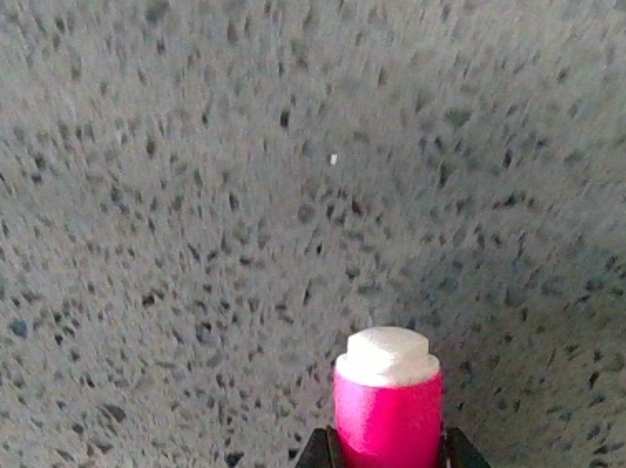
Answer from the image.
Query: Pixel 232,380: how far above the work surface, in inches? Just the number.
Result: 0.0
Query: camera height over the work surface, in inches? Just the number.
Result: 4.2
